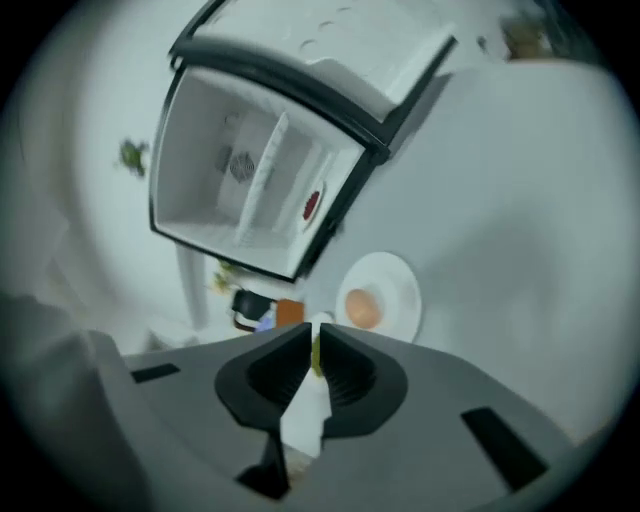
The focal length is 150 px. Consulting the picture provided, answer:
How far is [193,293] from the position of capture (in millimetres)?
1254

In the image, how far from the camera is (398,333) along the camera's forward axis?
15.3cm

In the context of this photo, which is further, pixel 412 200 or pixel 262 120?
pixel 262 120

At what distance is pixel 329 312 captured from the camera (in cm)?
30.3

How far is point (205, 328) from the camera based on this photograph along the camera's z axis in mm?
1628

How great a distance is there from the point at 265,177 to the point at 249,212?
0.113 meters

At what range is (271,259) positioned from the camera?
44.1 cm

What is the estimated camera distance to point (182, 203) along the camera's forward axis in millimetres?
361

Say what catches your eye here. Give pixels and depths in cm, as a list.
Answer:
- egg plate [380, 291]: 20.1 cm

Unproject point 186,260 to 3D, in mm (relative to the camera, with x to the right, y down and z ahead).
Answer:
(-1060, 66, 983)

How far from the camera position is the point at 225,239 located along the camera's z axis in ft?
1.313

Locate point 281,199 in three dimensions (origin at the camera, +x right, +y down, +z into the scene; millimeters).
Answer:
(-131, -186, 508)

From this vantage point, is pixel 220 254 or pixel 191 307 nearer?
pixel 220 254

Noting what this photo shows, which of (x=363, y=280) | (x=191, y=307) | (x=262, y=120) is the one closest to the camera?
(x=363, y=280)

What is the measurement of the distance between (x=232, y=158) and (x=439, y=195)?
54.8cm

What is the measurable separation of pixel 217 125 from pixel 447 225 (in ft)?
1.998

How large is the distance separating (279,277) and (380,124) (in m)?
0.434

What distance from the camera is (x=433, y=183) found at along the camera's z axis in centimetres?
16.2
